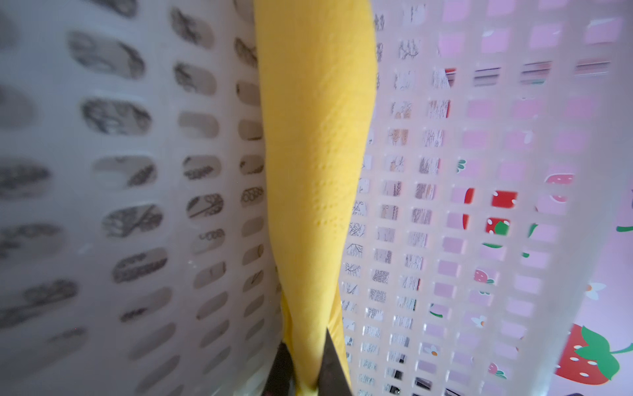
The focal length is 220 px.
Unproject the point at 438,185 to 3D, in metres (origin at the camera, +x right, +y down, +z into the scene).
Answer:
(0.050, -0.008, 0.084)

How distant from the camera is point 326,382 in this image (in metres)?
0.06

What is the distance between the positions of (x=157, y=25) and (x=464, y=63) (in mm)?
87

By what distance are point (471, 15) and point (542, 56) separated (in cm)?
2.3

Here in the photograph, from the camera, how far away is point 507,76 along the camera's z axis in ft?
0.22

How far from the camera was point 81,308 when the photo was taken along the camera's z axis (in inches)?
1.84

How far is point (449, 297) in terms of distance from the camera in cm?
9.3

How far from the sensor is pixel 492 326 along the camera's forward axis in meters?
0.09

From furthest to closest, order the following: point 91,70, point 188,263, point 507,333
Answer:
point 507,333 → point 188,263 → point 91,70

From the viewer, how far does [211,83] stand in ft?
0.18

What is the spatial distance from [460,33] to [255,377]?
14.4 cm

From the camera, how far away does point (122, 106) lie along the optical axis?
4.5 cm

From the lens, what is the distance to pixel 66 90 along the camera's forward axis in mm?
40

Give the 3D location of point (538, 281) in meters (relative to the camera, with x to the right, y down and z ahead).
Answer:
(0.086, 0.025, 0.082)

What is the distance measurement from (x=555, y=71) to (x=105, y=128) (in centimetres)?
11.5

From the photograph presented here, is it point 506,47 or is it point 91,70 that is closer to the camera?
point 91,70

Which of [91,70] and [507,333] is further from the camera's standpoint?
[507,333]
